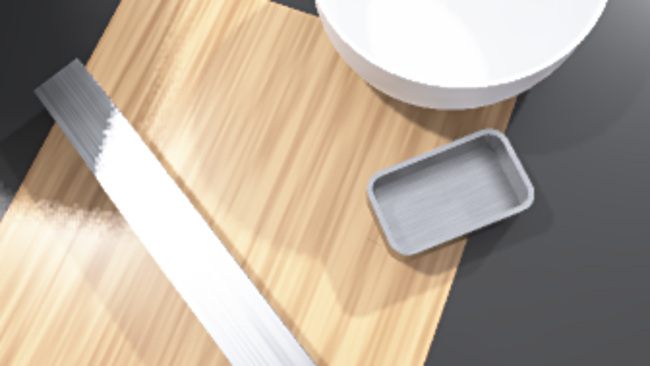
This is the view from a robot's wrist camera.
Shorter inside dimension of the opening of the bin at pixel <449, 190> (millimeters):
37 mm
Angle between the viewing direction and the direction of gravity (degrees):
15 degrees
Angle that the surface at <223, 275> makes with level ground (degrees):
0 degrees
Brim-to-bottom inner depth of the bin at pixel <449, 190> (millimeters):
20 mm
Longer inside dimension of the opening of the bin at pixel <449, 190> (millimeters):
66 mm
